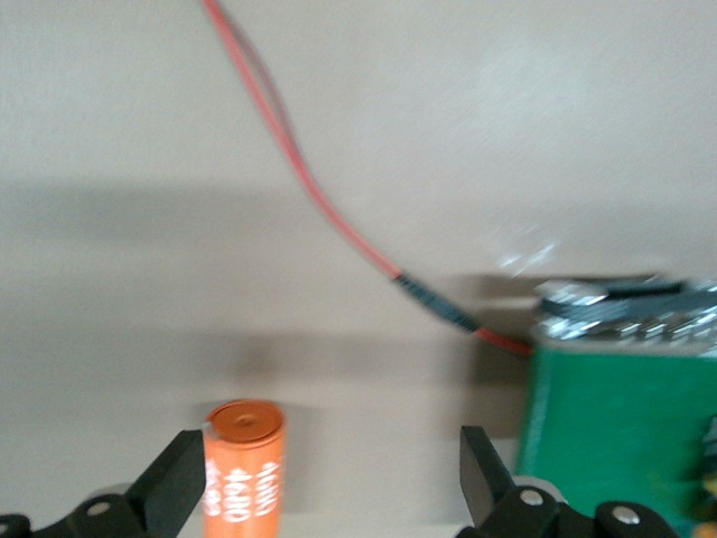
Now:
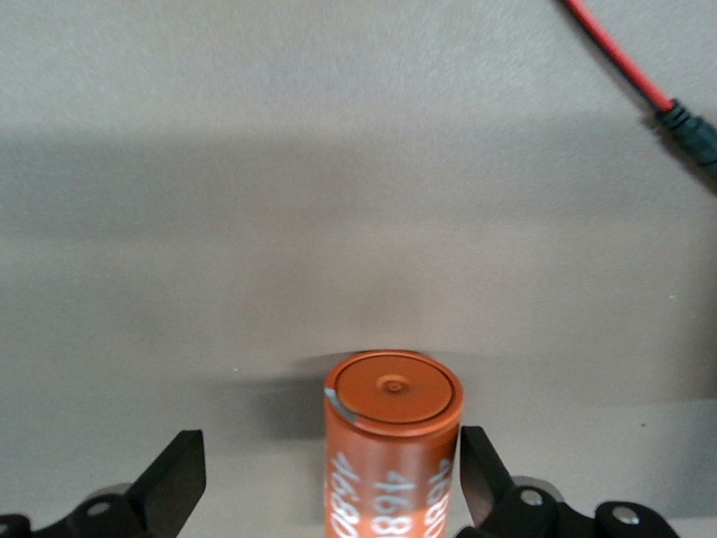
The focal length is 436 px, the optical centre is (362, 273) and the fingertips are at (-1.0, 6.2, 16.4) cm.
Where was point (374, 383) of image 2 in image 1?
[234, 420]
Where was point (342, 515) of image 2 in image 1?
[212, 496]
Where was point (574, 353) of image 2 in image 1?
[366, 407]
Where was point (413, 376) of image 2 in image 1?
[260, 415]
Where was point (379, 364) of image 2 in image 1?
[242, 408]
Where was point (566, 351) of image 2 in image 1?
[361, 405]
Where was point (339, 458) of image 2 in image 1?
[211, 461]
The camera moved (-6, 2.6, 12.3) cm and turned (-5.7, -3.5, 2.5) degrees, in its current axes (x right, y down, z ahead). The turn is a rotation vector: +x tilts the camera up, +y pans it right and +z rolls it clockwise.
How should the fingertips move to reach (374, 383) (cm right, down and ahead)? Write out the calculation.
Match in image 1: (234, 420)
Lens distortion: small
Without the rotation = (234, 420) rotated by (5.7, 3.5, -2.5) degrees = (271, 376)
Parallax in x = 271 − 374 = -103 px
Pixels from centre = 271 − 362 = -91 px
Depth = (focal length × move right − pixels from centre × move ahead) ÷ parallax = (436 × (-6) − (-91) × 12.3) ÷ (-103) = (-2616 − (-1119.3)) ÷ (-103) = -1496.7 ÷ (-103) = 14.5 cm
Right of the camera = (x − centre x) × depth ÷ focal length = (374 − 362) × 14.5 ÷ 436 = 0.4 cm
Down from the camera = (y − centre y) × depth ÷ focal length = (383 − 273) × 14.5 ÷ 436 = 3.7 cm
Offset = (right, down, depth) − fingertips = (0.4, 3.7, 14.5) − (-1.0, 6.2, 16.4) = (1.4, -2.5, -1.9) cm
Is that point where the fingertips would close? no
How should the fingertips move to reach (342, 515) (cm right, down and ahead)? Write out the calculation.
Match in image 1: (212, 496)
Lens distortion: small
Without the rotation = (212, 496) rotated by (5.7, 3.5, -2.5) degrees = (255, 446)
Parallax in x = 255 − 342 = -87 px
Pixels from centre = 255 − 362 = -107 px
Depth = (focal length × move right − pixels from centre × move ahead) ÷ parallax = (436 × (-6) − (-107) × 12.3) ÷ (-87) = (-2616 − (-1316.1)) ÷ (-87) = -1299.9 ÷ (-87) = 14.9 cm
Right of the camera = (x − centre x) × depth ÷ focal length = (342 − 362) × 14.9 ÷ 436 = -0.7 cm
Down from the camera = (y − centre y) × depth ÷ focal length = (515 − 273) × 14.9 ÷ 436 = 8.3 cm
Offset = (right, down, depth) − fingertips = (-0.7, 8.3, 14.9) − (-1.0, 6.2, 16.4) = (0.3, 2.1, -1.5) cm
Is that point where the fingertips would close? no
